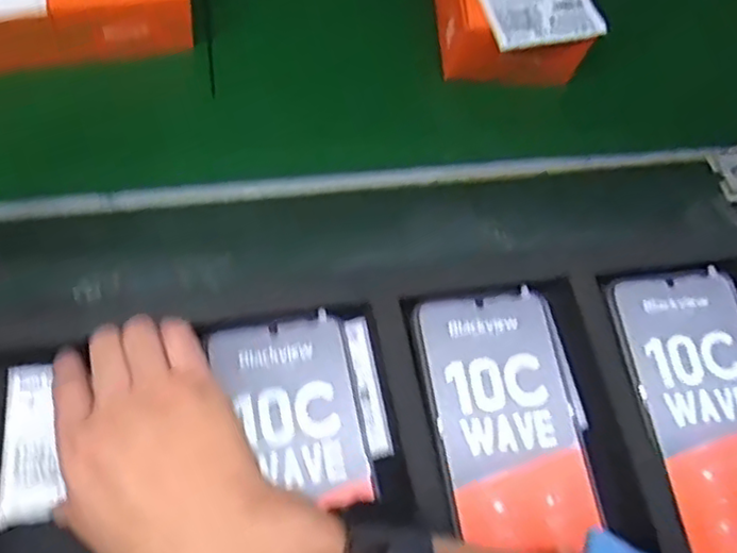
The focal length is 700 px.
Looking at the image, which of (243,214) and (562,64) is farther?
(562,64)

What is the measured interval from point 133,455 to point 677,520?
27.9 cm

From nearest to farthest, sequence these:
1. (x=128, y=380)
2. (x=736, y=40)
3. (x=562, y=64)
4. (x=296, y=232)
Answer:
(x=128, y=380) < (x=296, y=232) < (x=562, y=64) < (x=736, y=40)

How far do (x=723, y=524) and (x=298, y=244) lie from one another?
0.282m

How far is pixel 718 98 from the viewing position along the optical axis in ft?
3.075

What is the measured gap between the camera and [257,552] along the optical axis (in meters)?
0.265

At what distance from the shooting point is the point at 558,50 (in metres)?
0.528

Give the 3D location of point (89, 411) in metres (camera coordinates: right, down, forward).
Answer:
(-0.124, 0.060, 0.301)

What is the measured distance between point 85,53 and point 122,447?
12.75 inches

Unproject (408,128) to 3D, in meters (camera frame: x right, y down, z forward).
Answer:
(0.032, -0.123, 0.584)

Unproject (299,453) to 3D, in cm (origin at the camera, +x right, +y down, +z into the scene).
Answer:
(-3.6, 9.0, 35.9)

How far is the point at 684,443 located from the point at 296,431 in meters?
0.209

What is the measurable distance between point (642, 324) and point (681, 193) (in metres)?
0.161

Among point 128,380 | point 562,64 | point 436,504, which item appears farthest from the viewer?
point 562,64

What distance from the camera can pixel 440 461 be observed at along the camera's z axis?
1.216 ft

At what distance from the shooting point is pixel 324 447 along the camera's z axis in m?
0.364

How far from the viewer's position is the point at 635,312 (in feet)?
1.394

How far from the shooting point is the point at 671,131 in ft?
3.509

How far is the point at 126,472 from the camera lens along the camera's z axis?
276 mm

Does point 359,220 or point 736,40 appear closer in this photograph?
point 359,220

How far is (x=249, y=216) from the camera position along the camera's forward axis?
0.470 m

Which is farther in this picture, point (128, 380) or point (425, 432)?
point (425, 432)

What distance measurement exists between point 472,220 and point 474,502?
19.6 cm
